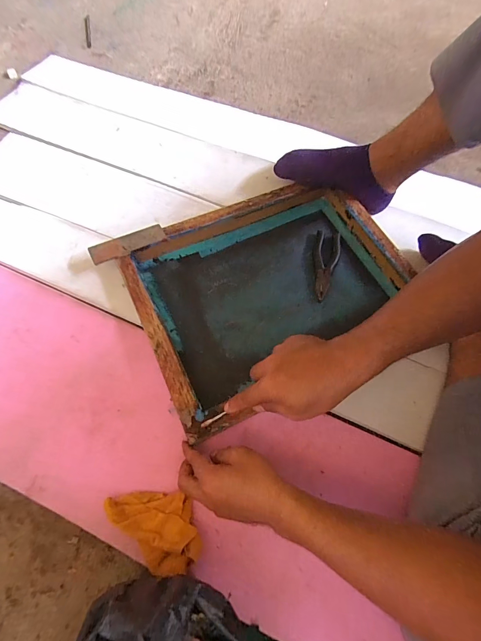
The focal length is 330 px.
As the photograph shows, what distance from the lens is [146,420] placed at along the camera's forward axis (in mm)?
484

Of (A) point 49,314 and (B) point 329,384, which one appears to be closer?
(B) point 329,384

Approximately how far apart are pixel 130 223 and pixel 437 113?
52.1cm

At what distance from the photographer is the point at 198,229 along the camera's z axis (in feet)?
1.938

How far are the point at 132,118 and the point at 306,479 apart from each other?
0.781 m

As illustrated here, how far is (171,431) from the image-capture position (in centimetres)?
47.7

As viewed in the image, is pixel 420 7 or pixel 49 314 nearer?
pixel 49 314

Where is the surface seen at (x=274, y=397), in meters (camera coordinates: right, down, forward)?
(0.037, 0.084, 0.365)

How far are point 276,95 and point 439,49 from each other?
1.575ft

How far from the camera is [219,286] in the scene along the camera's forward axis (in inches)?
23.05

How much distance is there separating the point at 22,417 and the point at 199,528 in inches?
11.59

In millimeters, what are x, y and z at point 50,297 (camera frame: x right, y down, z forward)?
(-318, -38, 556)

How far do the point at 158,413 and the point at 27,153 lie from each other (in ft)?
1.985

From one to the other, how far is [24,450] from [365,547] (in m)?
0.441

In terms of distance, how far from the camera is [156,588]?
31.6 cm

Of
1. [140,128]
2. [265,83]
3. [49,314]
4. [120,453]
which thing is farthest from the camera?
[265,83]

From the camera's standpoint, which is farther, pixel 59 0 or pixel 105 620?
pixel 59 0

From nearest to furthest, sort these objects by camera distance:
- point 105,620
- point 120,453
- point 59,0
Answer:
point 105,620
point 120,453
point 59,0

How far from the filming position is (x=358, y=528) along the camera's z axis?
33.0 centimetres

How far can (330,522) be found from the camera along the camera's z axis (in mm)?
341

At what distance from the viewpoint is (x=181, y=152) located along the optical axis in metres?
0.692

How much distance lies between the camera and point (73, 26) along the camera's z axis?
34.43 inches

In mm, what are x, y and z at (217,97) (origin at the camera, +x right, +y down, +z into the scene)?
(-53, -518, 774)
